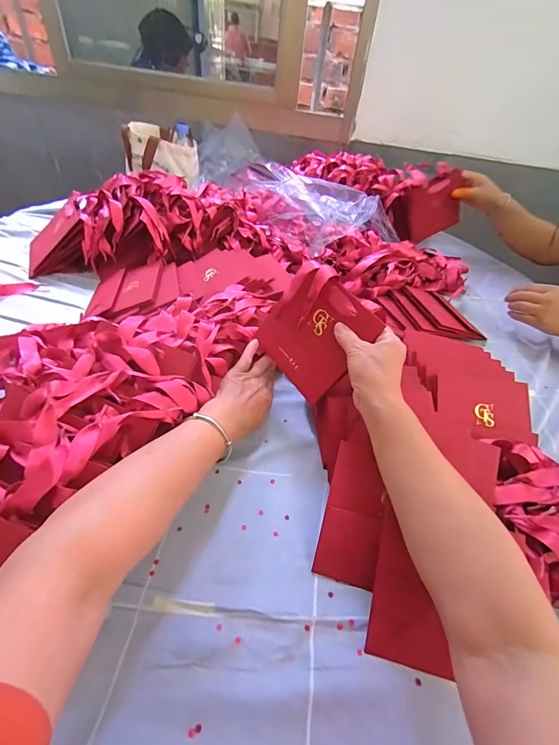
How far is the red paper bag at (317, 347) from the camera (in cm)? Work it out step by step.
Endpoints: (355, 297), (281, 372)
True size ≈ 13.9 cm
Apparent size = sqrt((355 - 281)^2 + (372 - 297)^2) = 105 px
Focal length ≈ 350 px
Depth = focal length * true size / apparent size = 350 * 13.9 / 105 = 46.3 cm
